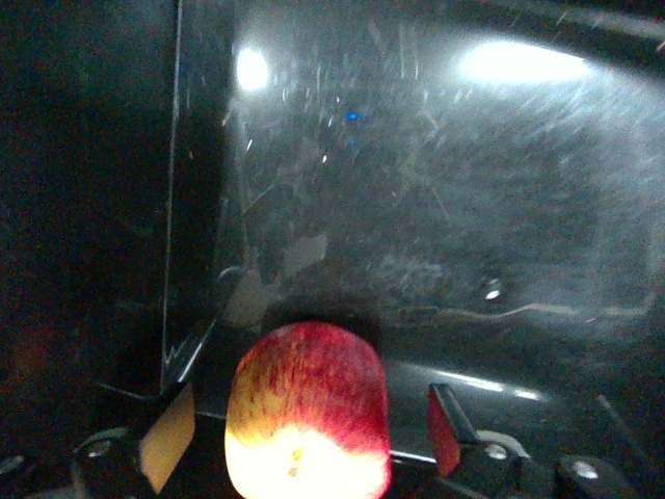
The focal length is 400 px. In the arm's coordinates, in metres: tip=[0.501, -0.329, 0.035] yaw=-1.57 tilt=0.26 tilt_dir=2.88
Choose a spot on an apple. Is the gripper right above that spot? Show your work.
Apple: at (308, 410)
Spot straight below the gripper: (310, 406)
Error right in the image ≈ 0.002 m
Error up in the image ≈ 0.017 m
Image right, in the arm's axes = (cos(yaw), sin(yaw)) = (cos(-1.57), sin(-1.57)) = (0.001, -1.000)
Image up, in the arm's axes = (-sin(yaw), cos(yaw)) = (1.000, 0.001)
Move = error right * image right + error up * image up = 0.002 * (0.001, -1.000) + 0.017 * (1.000, 0.001) = (0.017, -0.002) m
Target = tip + move = (0.501, -0.329) + (0.017, -0.002) = (0.518, -0.331) m
Distance to move = sqrt(0.017^2 + (-0.002)^2) = 0.017 m
Lined up (within 0.02 m)? 0.017 < 0.02, so yes
